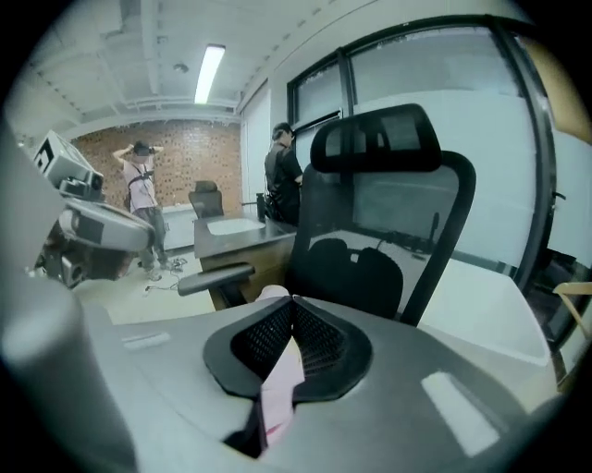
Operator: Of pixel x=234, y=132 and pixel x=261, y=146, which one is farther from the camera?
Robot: pixel x=234, y=132
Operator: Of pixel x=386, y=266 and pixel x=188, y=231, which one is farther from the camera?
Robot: pixel x=188, y=231
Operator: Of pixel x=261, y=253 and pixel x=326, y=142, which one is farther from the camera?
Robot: pixel x=261, y=253
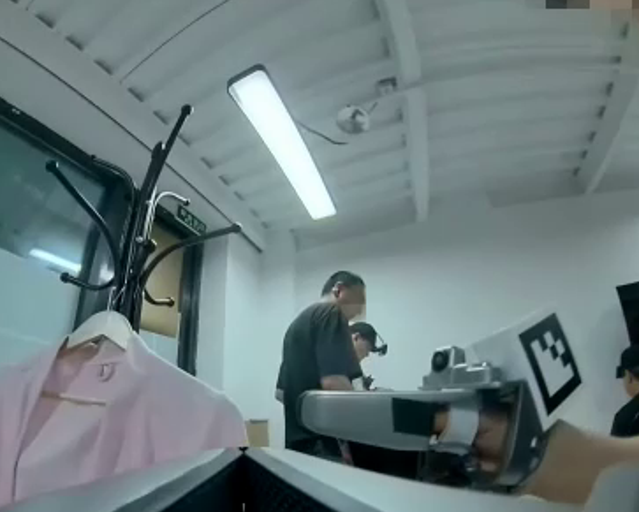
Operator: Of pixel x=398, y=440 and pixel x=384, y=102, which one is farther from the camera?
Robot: pixel x=384, y=102
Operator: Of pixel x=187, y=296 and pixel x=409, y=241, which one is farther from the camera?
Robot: pixel x=409, y=241
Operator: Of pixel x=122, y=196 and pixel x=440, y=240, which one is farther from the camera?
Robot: pixel x=440, y=240
